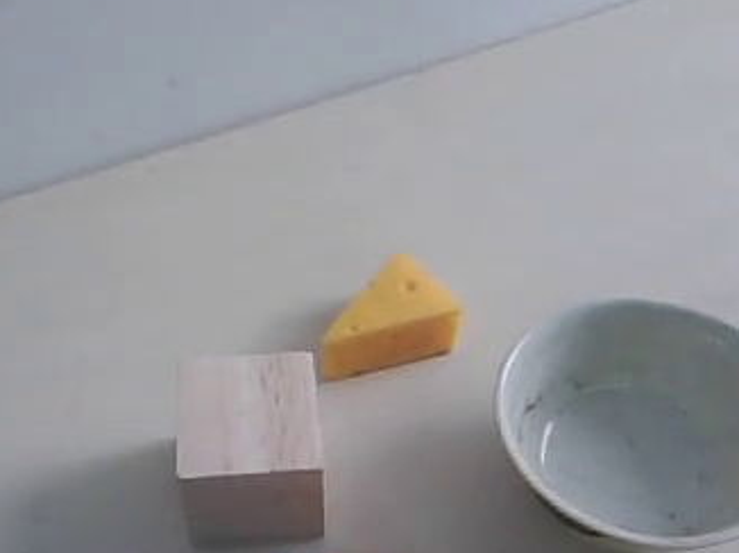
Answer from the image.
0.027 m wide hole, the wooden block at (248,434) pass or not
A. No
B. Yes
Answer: A.
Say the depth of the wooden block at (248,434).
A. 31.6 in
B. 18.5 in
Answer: B.
